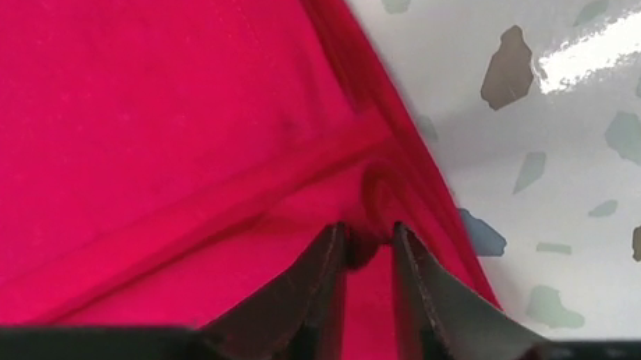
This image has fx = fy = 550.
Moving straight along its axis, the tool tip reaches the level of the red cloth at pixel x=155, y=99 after 0.042 m.
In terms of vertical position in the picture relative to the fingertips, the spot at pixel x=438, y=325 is further down.
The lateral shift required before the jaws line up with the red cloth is 0.065 m to the left.
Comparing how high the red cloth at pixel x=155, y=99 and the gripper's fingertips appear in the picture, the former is higher.
